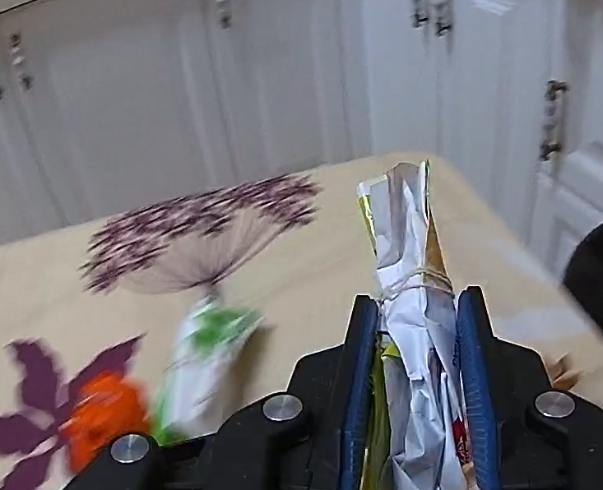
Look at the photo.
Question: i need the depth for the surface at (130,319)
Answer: 11.1 in

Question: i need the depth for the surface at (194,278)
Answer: 11.8 in

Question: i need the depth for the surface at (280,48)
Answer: 41.3 in

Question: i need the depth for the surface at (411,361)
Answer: 4.1 in

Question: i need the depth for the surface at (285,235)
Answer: 12.4 in

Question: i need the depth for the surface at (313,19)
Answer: 40.5 in

